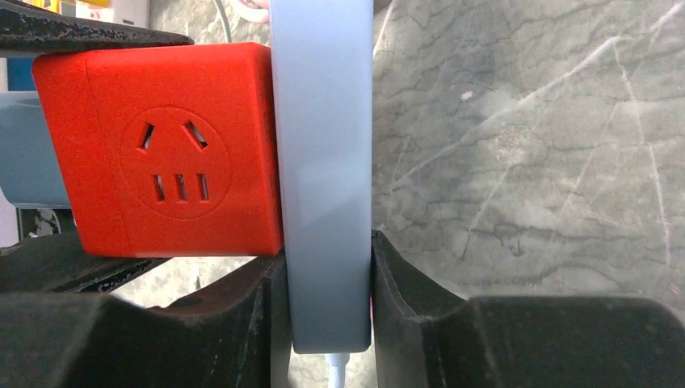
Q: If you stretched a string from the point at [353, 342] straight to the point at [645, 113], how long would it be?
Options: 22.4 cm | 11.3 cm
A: 11.3 cm
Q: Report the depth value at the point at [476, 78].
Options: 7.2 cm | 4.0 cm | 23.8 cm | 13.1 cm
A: 13.1 cm
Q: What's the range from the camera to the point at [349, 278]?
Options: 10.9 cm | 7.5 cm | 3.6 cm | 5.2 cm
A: 10.9 cm
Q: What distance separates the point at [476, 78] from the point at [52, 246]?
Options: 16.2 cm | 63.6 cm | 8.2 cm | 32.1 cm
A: 16.2 cm
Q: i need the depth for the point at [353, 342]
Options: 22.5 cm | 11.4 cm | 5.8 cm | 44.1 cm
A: 11.4 cm
